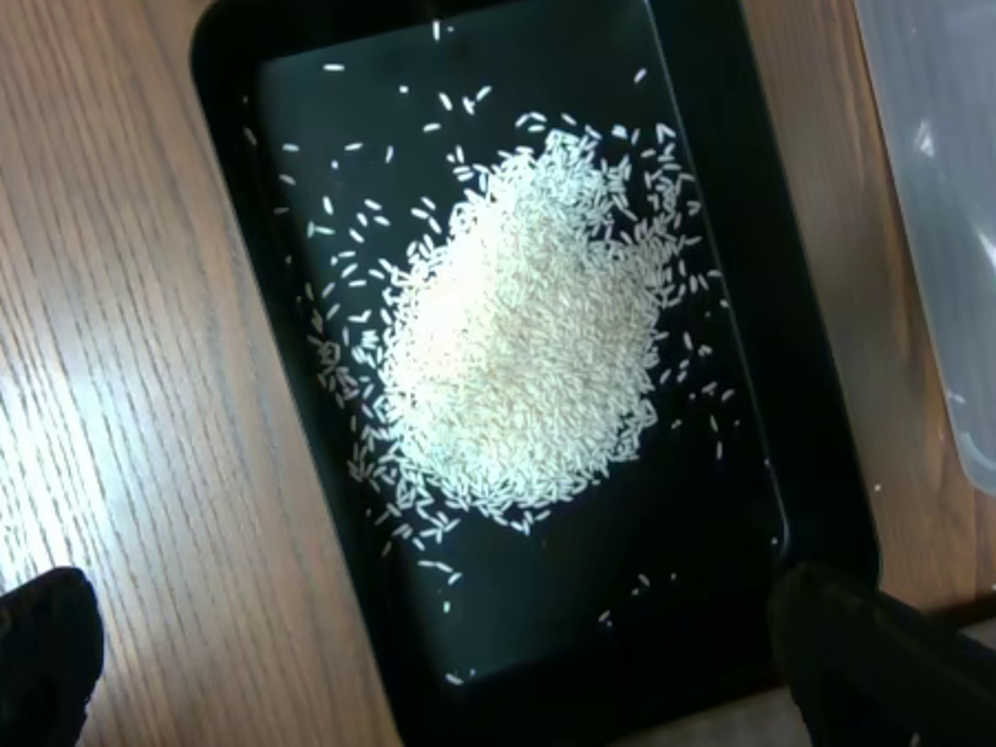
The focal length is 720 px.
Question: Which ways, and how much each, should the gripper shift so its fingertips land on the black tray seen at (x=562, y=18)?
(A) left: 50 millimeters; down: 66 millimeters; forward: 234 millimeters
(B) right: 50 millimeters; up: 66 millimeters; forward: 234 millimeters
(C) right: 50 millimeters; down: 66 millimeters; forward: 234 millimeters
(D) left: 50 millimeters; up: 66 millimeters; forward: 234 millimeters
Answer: B

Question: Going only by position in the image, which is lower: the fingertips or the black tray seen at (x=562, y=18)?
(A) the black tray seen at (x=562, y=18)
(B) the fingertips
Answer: B

